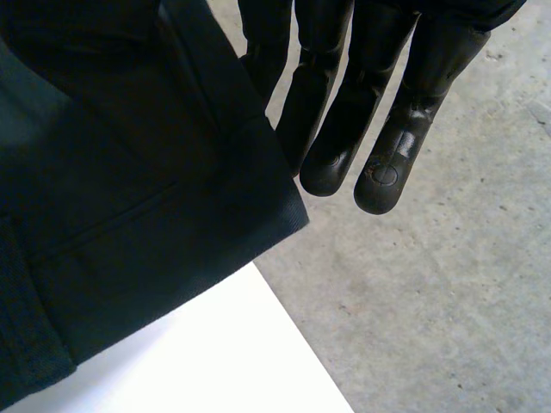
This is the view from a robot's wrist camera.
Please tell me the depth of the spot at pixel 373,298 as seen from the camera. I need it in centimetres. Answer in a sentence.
I'd estimate 65 centimetres.
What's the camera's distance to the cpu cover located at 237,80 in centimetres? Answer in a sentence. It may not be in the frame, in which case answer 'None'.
None
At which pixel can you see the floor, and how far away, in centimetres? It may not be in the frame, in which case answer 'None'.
430,301, 62 centimetres
